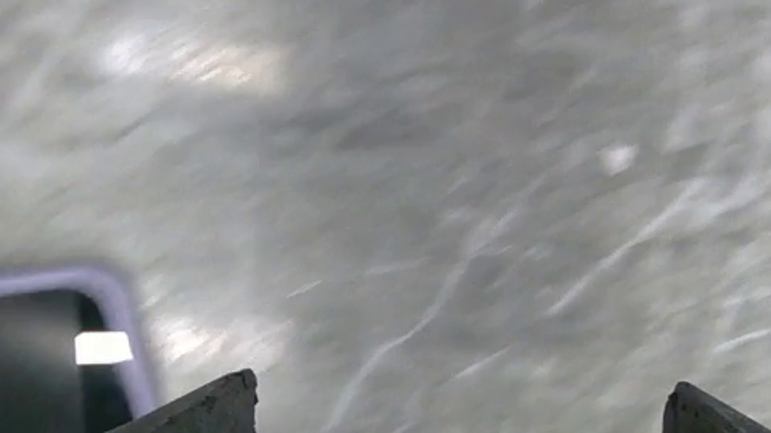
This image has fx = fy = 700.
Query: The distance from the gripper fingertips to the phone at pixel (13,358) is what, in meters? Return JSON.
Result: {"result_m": 0.187}
